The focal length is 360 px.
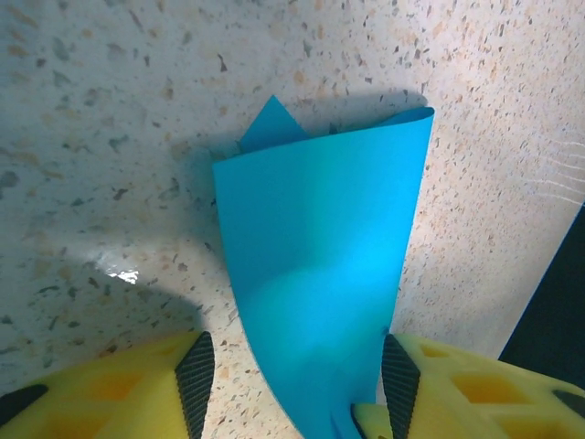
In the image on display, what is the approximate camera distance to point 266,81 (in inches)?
3.11

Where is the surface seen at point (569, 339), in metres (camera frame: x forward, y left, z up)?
(0.566, -0.444, -0.194)

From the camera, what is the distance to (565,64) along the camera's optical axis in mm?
211

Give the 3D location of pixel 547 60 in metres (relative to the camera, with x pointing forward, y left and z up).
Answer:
(0.189, -0.137, 0.085)

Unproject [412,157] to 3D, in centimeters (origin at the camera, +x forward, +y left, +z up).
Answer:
(12.5, -4.2, 2.2)

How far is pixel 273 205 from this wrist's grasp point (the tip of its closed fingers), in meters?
0.038

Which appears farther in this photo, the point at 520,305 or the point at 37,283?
the point at 520,305

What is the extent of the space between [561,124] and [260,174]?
277mm

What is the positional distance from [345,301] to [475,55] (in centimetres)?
10.7

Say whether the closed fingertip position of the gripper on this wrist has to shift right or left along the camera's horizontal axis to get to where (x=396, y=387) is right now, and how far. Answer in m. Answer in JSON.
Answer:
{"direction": "right", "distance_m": 0.023}

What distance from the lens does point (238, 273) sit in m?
0.095

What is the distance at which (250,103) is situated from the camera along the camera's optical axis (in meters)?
0.079

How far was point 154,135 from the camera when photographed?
67 mm

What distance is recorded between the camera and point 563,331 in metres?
0.570

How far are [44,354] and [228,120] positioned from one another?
0.060 m

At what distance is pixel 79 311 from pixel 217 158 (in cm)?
4.2

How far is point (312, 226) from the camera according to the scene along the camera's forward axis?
103 millimetres

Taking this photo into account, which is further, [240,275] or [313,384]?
[313,384]

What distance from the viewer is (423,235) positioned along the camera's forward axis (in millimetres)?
170

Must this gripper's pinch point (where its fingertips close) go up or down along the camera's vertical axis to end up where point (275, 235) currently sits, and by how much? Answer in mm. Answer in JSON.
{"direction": "up", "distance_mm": 30}

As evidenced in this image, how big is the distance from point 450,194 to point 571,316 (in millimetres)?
566

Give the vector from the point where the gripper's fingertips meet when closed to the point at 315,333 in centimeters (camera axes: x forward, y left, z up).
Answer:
(3.5, -0.7, -0.7)

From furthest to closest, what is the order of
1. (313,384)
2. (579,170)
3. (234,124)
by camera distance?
(579,170), (313,384), (234,124)

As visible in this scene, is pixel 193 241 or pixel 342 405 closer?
pixel 193 241

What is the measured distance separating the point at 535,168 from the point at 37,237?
30.0 centimetres

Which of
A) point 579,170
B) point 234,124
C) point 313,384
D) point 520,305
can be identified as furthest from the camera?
point 520,305

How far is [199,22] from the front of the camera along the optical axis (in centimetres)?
6.5
